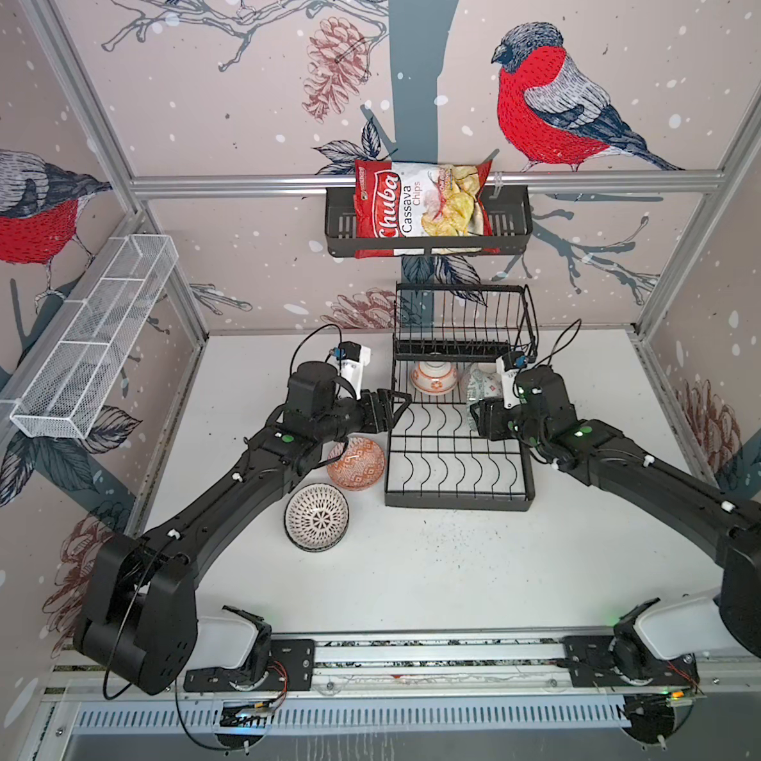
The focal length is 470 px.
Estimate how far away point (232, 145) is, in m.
0.91
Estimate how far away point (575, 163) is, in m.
0.95
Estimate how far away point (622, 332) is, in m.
1.24
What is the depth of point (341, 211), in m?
0.96
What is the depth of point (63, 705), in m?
0.72
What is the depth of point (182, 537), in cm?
45.8
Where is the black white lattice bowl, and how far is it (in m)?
(316, 516), 0.866 m
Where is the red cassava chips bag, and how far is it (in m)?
(392, 200), 0.882 m
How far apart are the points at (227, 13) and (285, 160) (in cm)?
23.9
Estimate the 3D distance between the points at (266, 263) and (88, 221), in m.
0.37
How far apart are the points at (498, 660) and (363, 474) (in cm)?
40.4
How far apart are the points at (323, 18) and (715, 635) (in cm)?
102.7
